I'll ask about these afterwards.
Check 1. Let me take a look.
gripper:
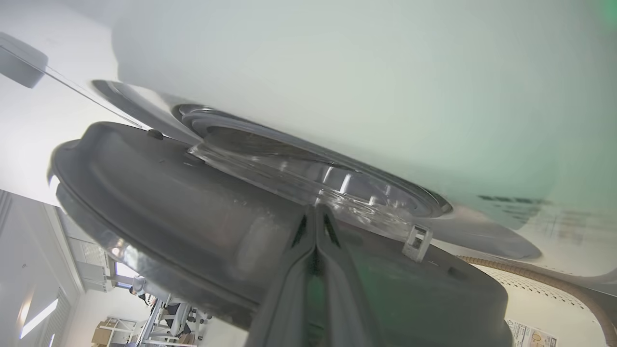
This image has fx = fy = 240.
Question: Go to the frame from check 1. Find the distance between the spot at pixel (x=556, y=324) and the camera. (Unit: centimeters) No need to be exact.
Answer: 38 cm.

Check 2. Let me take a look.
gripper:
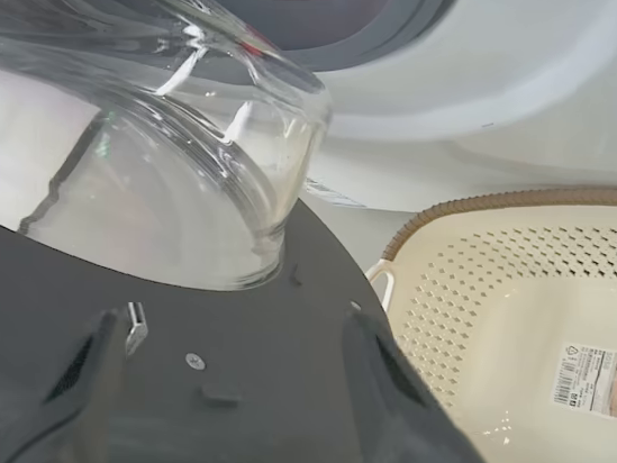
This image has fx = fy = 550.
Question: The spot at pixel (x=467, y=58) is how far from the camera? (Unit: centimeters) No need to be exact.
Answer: 36 cm.

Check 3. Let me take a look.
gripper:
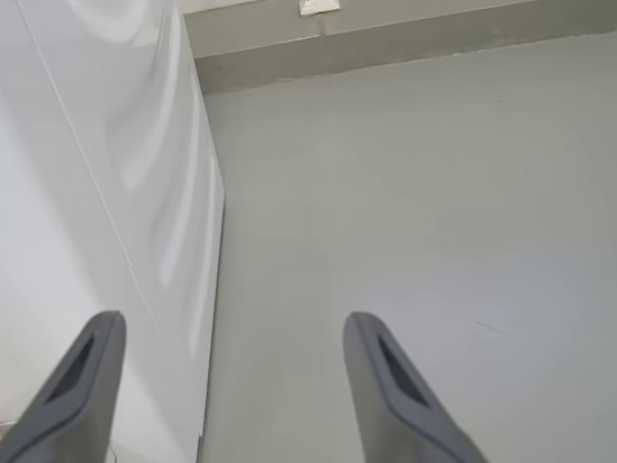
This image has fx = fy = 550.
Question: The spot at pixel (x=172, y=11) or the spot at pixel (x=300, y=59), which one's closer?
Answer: The spot at pixel (x=172, y=11).

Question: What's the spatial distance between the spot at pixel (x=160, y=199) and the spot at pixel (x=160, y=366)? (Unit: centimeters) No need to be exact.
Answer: 14 cm.

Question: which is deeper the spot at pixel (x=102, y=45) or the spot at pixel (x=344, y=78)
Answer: The spot at pixel (x=344, y=78).

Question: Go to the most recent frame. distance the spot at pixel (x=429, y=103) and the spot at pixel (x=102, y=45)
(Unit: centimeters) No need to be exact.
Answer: 69 cm.

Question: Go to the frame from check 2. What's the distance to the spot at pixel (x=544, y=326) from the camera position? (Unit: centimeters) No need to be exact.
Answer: 53 cm.

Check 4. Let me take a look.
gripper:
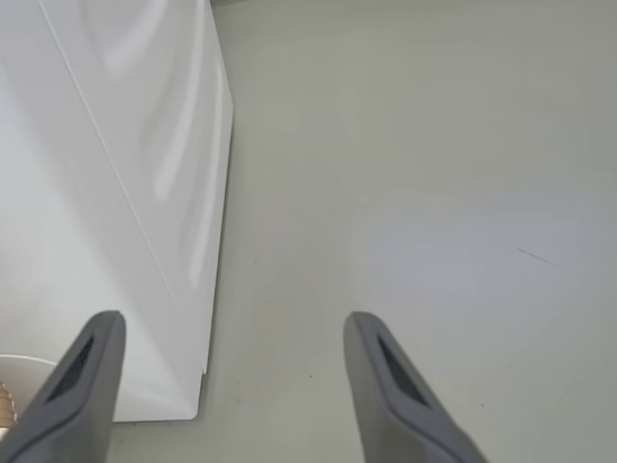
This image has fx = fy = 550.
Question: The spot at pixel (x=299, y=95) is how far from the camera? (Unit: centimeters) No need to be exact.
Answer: 77 cm.

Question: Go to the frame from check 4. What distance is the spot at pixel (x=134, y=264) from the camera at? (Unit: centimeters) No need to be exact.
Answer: 32 cm.

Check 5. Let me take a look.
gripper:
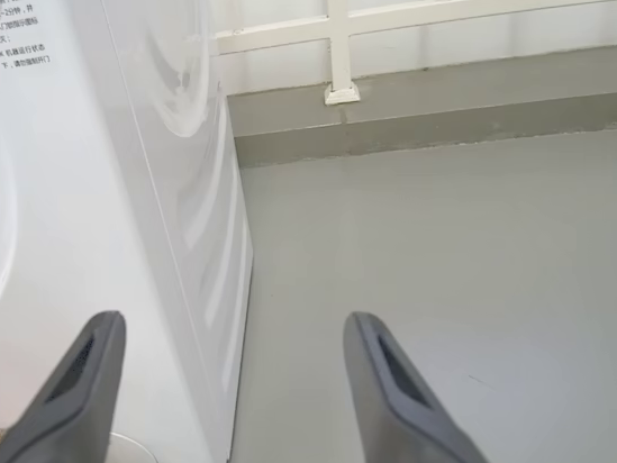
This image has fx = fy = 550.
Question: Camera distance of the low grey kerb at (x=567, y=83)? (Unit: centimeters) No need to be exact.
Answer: 123 cm.

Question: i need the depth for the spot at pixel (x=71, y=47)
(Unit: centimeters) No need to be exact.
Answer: 30 cm.

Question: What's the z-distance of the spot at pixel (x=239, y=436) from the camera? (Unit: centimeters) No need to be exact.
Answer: 63 cm.

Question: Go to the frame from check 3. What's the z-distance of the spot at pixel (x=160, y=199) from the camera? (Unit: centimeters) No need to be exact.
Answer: 46 cm.

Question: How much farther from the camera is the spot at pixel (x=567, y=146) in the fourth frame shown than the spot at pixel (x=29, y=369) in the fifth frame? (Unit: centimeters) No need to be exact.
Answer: 21 cm.

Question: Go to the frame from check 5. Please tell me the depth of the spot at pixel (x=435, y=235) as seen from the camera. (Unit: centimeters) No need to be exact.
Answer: 95 cm.

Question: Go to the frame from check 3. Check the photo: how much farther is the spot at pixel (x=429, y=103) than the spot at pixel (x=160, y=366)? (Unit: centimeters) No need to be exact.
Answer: 57 cm.

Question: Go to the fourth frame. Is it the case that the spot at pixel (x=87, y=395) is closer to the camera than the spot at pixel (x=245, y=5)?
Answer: Yes.

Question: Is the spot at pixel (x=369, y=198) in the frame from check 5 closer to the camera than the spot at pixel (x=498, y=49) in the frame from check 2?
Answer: No.

